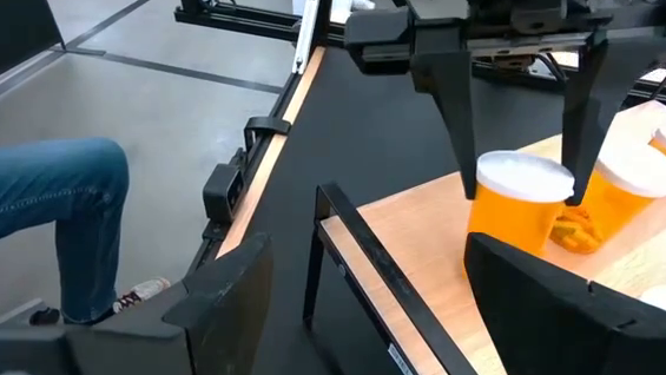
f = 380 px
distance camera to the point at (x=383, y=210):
25 cm.
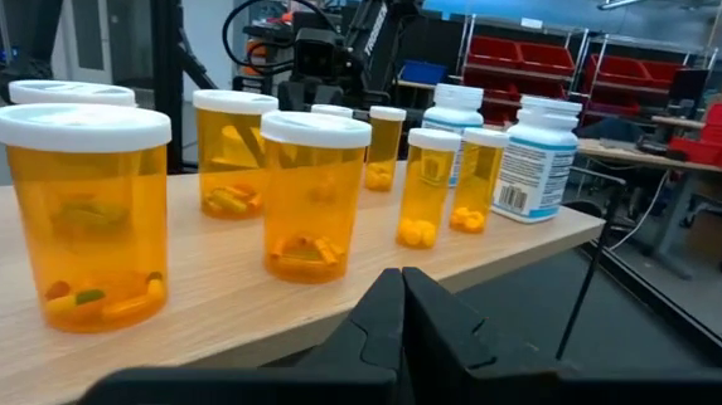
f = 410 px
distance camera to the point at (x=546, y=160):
27 cm.
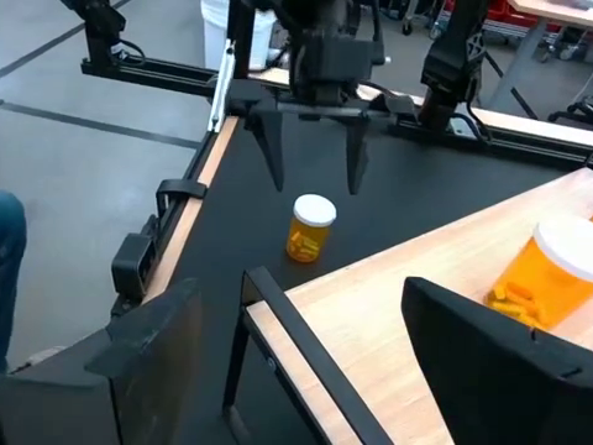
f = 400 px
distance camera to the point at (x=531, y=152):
73 cm.
